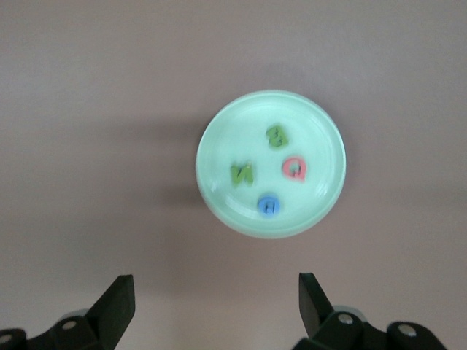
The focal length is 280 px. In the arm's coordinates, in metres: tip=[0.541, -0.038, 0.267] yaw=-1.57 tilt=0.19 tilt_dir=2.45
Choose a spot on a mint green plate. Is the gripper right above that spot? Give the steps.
Mint green plate: at (271, 154)
Spot straight below the gripper: (248, 170)
Error right in the image ≈ 0.034 m
Error up in the image ≈ 0.024 m
Image right, in the arm's axes = (cos(yaw), sin(yaw)) = (cos(-1.57), sin(-1.57)) = (0.001, -1.000)
Image up, in the arm's axes = (-sin(yaw), cos(yaw)) = (1.000, 0.001)
Move = error right × image right + error up × image up = 0.034 × (0.001, -1.000) + 0.024 × (1.000, 0.001) = (0.024, -0.034) m
Target = tip + move = (0.541, -0.038) + (0.024, -0.034) = (0.565, -0.072) m
Distance to move = √(0.024² + (-0.034)²) = 0.042 m
Lined up (within 0.02 m)? 0.042 ≥ 0.02, so no
